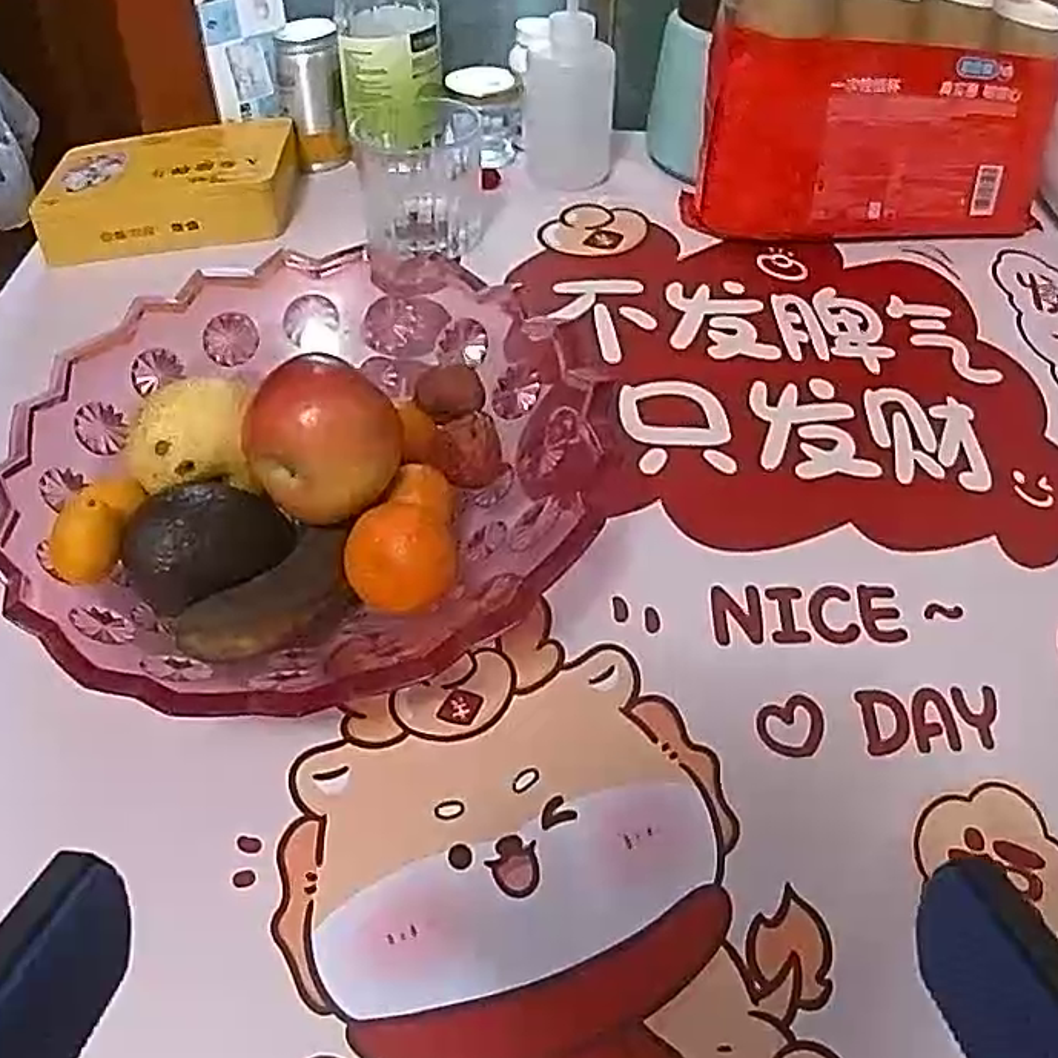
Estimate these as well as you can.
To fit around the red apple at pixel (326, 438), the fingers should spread 7 centimetres.
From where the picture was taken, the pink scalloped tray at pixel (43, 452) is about 40 centimetres away.
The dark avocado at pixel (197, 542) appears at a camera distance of 37 centimetres.
